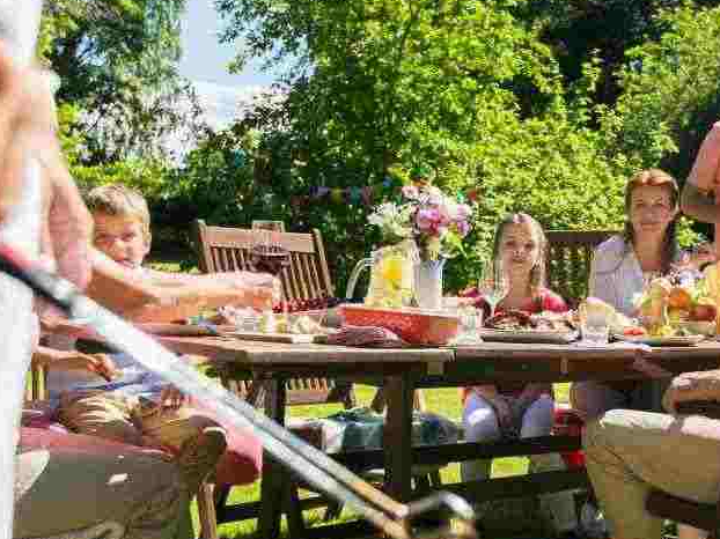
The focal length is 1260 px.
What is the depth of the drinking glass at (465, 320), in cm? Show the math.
Edge pixels: (462, 297), (462, 343)
Real size ≈ 15.3 cm
Size in pixels = 343 − 297 = 46 px
Distance = focal length × real size / size in pixels = 1260 × 15.3 / 46 = 419.1 cm
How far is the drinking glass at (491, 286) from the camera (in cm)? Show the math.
Edge pixels: (501, 259), (486, 304)
Real size ≈ 20.0 cm
Size in pixels = √((501 − 486)² + (304 − 259)²) = 47 px
Distance = focal length × real size / size in pixels = 1260 × 20.0 / 47 = 536.2 cm
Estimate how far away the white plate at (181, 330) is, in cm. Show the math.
Edge pixels: (147, 330), (217, 330)
Real size ≈ 20.6 cm
Size in pixels = 217 − 147 = 70 px
Distance = focal length × real size / size in pixels = 1260 × 20.6 / 70 = 370.8 cm
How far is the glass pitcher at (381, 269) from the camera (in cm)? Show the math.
Edge pixels: (347, 281), (415, 281)
Real size ≈ 23.1 cm
Size in pixels = 415 − 347 = 68 px
Distance = focal length × real size / size in pixels = 1260 × 23.1 / 68 = 428.0 cm
